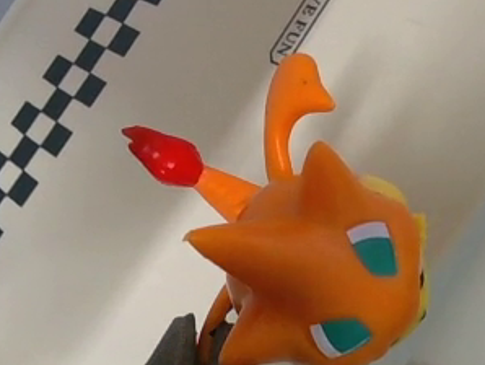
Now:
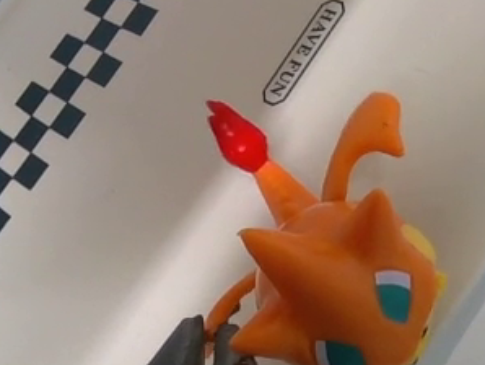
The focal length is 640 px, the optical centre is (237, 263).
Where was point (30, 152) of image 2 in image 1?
[55, 121]
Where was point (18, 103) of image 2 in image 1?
[45, 76]
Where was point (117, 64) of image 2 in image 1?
[136, 34]
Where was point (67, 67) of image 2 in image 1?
[90, 39]
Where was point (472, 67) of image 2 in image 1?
[470, 18]
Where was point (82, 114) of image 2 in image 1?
[103, 84]
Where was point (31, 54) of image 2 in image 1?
[57, 29]
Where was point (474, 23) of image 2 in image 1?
out of view
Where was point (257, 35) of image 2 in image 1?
out of view
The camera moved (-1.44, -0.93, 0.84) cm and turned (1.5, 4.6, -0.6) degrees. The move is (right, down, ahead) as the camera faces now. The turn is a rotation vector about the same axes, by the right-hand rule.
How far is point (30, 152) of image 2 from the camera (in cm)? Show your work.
In image 1: (55, 121)
Lens distortion: small
Corrected for the turn = (55, 121) rotated by (-1.5, -4.6, 0.6) degrees = (1, 133)
Parallax in x = 1 - 30 = -29 px
Pixels from centre = 1 - 237 = -236 px
Depth = (focal length × move right - pixels from centre × move ahead) / parallax = (640 × (-1.44) - (-236) × 0.84) / (-29) = (-921.6 - (-198.24)) / (-29) = -723.36 / (-29) = 24.9 cm
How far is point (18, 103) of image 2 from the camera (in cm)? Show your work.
In image 1: (45, 76)
Lens distortion: small
Corrected for the turn = (45, 76) rotated by (-1.5, -4.6, 0.6) degrees = (-9, 87)
Parallax in x = -9 - 18 = -27 px
Pixels from centre = -9 - 237 = -246 px
Depth = (focal length × move right - pixels from centre × move ahead) / parallax = (640 × (-1.44) - (-246) × 0.84) / (-27) = (-921.6 - (-206.64)) / (-27) = -714.96 / (-27) = 26.5 cm
